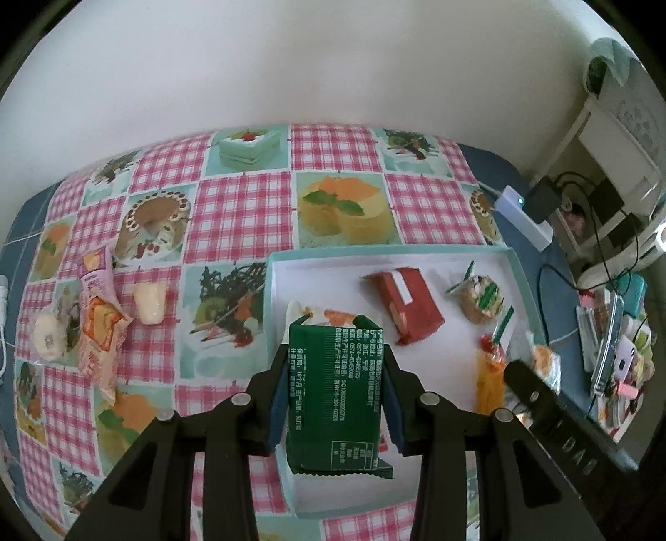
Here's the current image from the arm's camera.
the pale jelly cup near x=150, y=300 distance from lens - 191 millimetres
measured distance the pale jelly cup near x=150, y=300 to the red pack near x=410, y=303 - 235 millimetres
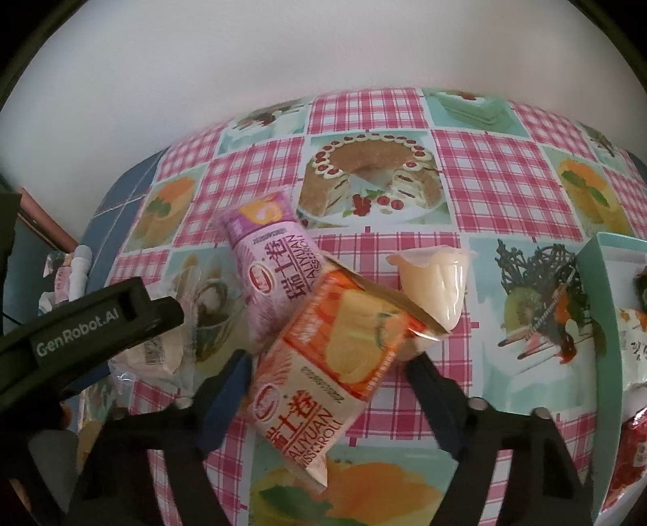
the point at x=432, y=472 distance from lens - 89 millimetres
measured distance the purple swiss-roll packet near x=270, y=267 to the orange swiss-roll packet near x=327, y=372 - 60 millimetres
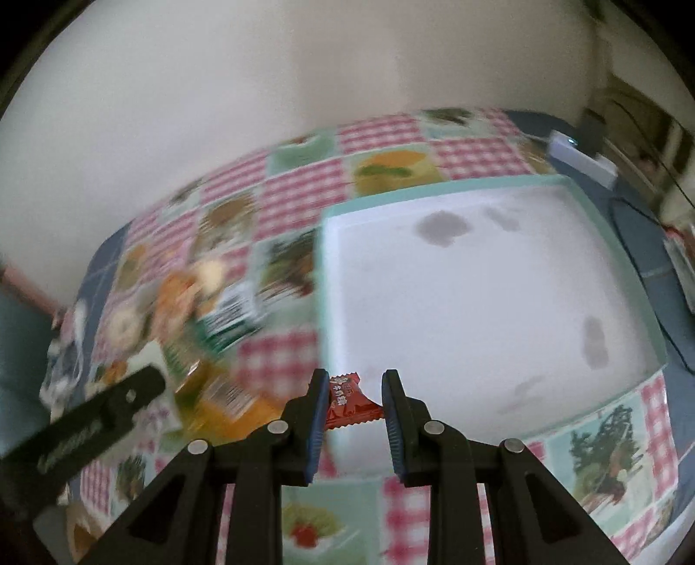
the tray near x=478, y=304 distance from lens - 195 millimetres
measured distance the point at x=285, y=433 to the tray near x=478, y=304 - 175 millimetres
